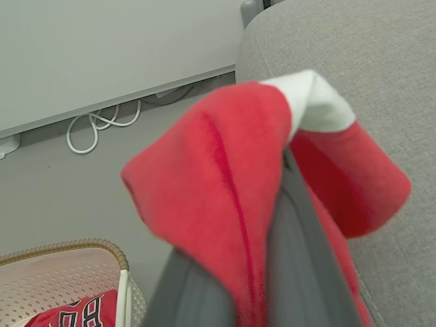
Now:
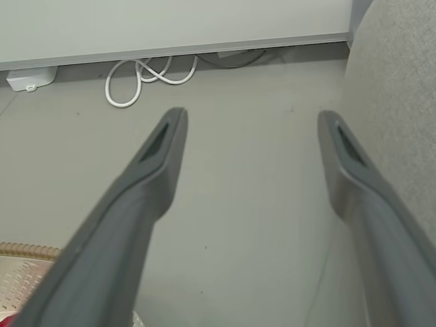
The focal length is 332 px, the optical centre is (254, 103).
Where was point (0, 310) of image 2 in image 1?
[23, 317]
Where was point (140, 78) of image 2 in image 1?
[95, 127]
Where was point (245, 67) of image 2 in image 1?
[180, 101]
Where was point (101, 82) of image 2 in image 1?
[62, 138]
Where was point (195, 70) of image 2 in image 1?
[140, 111]
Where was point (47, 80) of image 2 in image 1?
[13, 147]
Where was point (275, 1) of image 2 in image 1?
[190, 47]
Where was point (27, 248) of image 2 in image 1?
[45, 248]
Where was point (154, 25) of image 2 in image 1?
[99, 83]
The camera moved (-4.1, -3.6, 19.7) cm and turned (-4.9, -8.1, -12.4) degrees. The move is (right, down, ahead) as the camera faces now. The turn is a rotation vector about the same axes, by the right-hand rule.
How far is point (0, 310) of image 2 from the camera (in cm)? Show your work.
Same point in image 1: (23, 317)
Lens distortion: too large to triangulate
Depth by eye ≈ 37.9 cm
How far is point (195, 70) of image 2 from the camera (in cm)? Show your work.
Same point in image 1: (140, 111)
Lens distortion: small
Without the rotation = (140, 111) rotated by (4.9, 8.1, 12.4) degrees = (194, 64)
Disparity in y = 64 - 70 = -6 px, too small to triangulate
Depth by eye ≈ 73.0 cm
